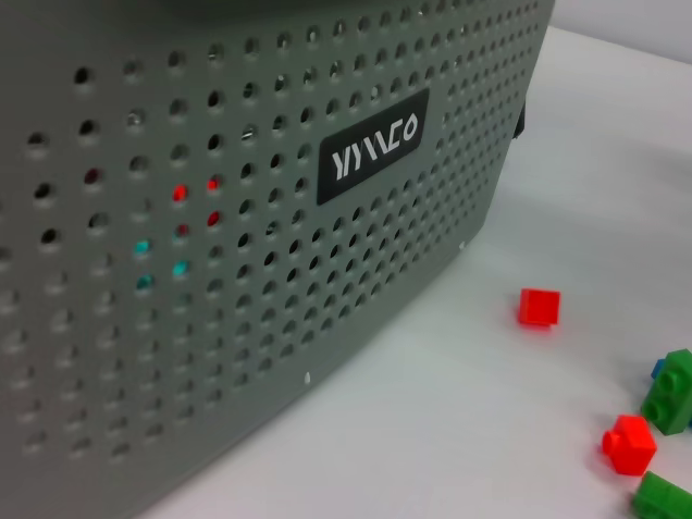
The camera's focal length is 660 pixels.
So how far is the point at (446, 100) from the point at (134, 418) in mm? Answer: 147 millimeters
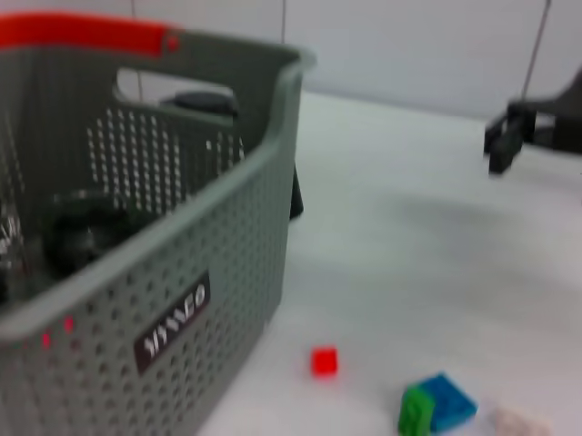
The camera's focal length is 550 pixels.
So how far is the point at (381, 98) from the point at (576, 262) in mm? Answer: 476 millimeters
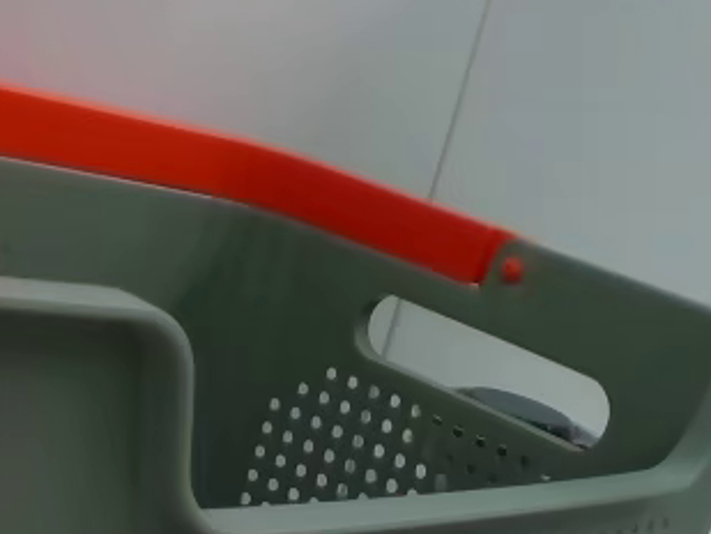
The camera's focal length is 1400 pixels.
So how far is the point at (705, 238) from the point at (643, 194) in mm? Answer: 103 millimeters
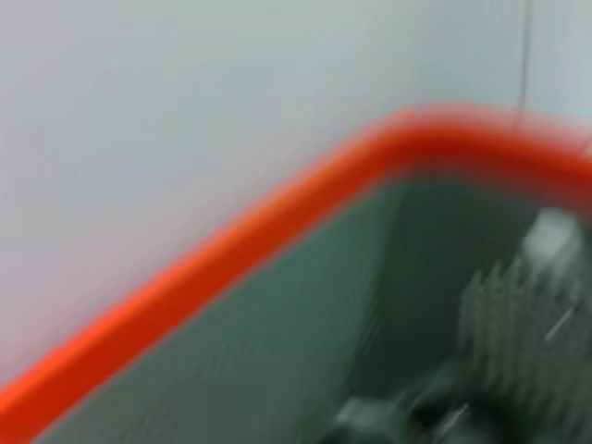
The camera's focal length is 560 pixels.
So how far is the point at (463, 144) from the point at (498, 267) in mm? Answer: 66 millimeters
